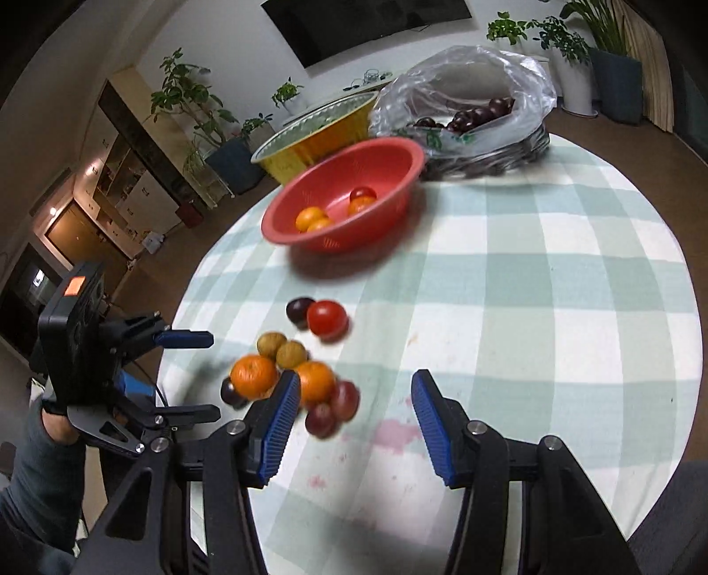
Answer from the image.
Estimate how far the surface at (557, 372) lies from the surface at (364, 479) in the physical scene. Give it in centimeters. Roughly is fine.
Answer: Approx. 14 cm
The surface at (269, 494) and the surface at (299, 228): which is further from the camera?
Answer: The surface at (299, 228)
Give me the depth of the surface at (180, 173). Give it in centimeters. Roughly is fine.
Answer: Approx. 229 cm
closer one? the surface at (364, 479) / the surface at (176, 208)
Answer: The surface at (364, 479)
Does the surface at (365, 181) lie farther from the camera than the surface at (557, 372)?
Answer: Yes
